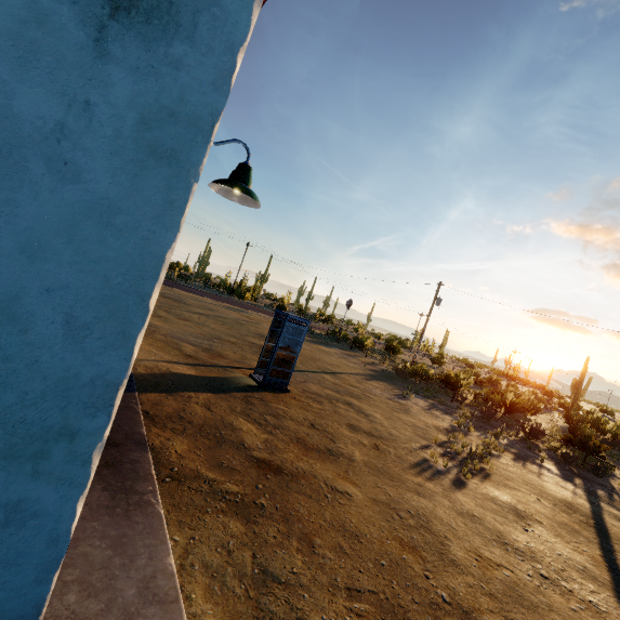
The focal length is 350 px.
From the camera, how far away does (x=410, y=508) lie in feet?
23.3

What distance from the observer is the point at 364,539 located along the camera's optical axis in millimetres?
5573

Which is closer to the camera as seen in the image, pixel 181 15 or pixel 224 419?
pixel 181 15

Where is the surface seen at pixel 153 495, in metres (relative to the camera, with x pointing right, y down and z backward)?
(-2.20, 2.60, -4.94)

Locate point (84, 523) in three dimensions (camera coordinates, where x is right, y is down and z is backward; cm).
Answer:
(-260, 247, -409)

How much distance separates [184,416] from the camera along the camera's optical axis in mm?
7799

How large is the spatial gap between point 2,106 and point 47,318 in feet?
2.70

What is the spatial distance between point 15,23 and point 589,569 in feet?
36.5

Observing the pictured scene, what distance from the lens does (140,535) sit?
4.18 m

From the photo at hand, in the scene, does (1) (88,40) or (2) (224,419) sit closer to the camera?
(1) (88,40)

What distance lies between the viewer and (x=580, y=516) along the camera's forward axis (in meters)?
10.1

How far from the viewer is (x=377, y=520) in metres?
6.26

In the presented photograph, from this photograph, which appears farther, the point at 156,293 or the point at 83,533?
the point at 83,533

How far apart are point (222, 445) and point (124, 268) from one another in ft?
20.9

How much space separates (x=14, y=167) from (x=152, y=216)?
0.50 metres

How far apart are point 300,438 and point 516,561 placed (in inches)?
197

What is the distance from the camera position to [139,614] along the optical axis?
329 cm

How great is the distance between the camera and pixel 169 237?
1.69m

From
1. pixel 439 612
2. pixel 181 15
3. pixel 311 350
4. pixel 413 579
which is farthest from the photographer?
pixel 311 350

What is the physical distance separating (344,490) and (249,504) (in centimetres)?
222

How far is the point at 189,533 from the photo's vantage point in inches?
179

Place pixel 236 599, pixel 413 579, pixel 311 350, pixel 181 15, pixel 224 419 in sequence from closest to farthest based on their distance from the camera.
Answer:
pixel 181 15 → pixel 236 599 → pixel 413 579 → pixel 224 419 → pixel 311 350

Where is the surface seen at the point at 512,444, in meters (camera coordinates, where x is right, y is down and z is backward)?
(10.06, 6.67, -16.99)
